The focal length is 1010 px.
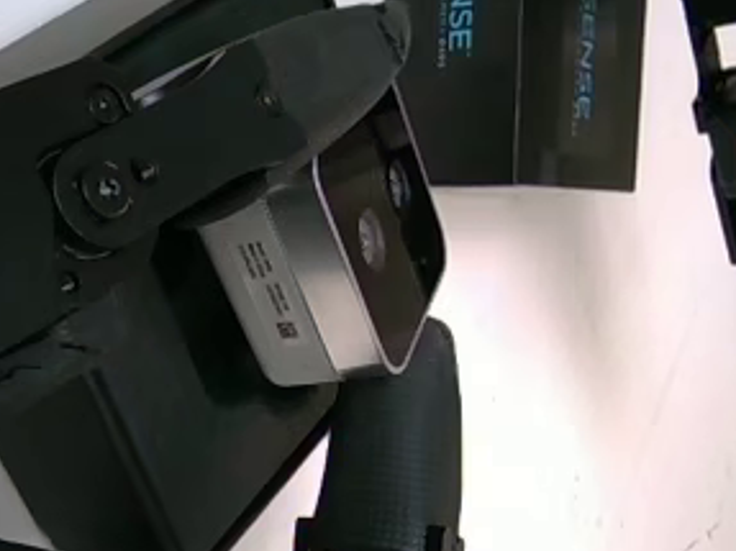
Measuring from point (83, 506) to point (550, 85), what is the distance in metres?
0.17

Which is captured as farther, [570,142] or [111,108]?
[570,142]

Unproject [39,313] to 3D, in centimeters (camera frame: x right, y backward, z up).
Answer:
(-2.7, -8.1, -0.3)

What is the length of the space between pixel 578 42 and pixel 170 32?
154mm

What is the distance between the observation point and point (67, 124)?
85 millimetres

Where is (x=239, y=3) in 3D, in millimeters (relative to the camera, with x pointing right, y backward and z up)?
(-22, -176, 46)

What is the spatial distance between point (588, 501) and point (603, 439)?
27 millimetres

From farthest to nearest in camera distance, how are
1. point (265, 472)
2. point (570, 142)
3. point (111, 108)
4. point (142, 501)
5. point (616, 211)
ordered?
1. point (616, 211)
2. point (570, 142)
3. point (265, 472)
4. point (142, 501)
5. point (111, 108)

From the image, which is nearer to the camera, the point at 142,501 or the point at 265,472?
the point at 142,501

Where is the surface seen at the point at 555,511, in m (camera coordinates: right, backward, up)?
(0.071, -0.394, -0.091)

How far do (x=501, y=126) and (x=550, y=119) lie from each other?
0.02 meters

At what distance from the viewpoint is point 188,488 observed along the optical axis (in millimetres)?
166

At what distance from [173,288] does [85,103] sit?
0.08 meters

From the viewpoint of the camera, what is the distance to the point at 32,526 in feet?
0.61

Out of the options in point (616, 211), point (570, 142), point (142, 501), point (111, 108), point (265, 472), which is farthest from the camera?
point (616, 211)

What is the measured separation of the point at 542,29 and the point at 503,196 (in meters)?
0.08

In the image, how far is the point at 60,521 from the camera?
6.95 inches

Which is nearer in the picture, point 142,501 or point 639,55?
point 142,501

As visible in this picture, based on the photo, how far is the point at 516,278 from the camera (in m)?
0.36

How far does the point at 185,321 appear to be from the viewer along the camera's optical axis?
0.539 ft

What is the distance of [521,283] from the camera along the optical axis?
36.0 centimetres

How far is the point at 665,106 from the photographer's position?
46.3cm

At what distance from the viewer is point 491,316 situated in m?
0.34
